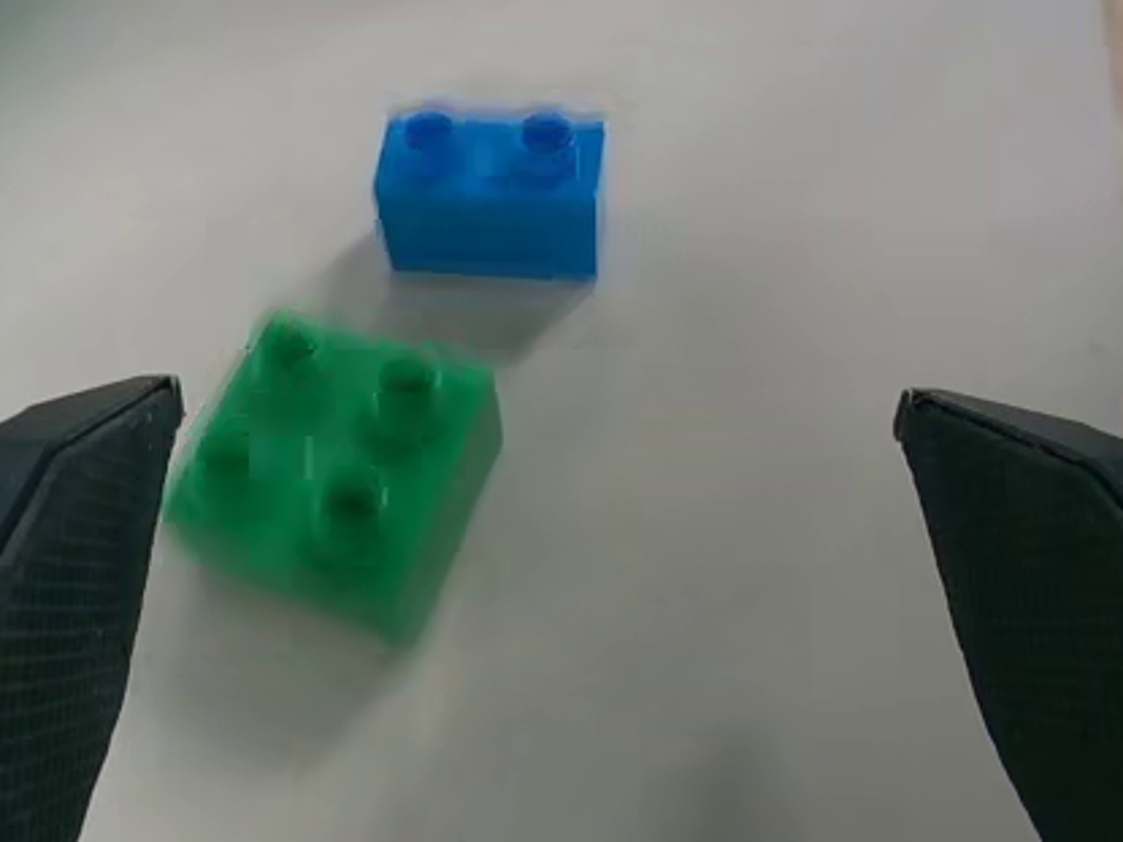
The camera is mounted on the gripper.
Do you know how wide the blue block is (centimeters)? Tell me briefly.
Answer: Maybe 3.2 cm.
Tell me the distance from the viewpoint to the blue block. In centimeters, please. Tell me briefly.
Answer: Close to 15.0 cm.
